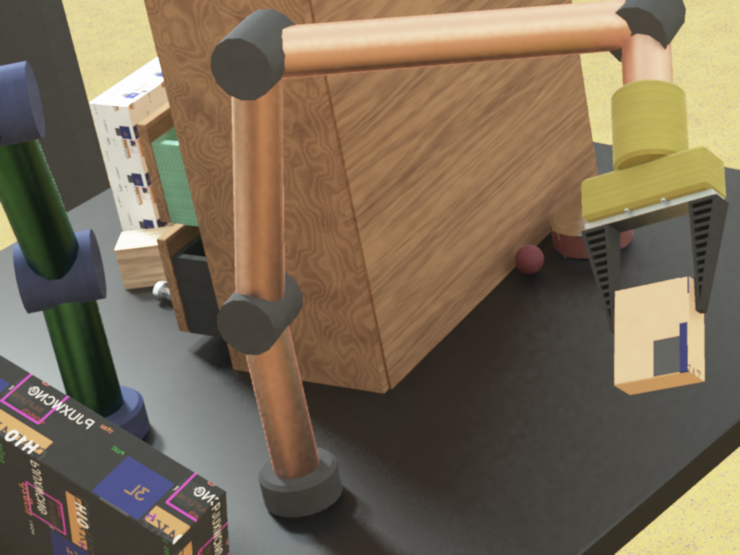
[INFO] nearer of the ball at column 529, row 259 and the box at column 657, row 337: The box
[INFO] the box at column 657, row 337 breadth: 7 centimeters
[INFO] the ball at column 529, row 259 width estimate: 3 centimeters
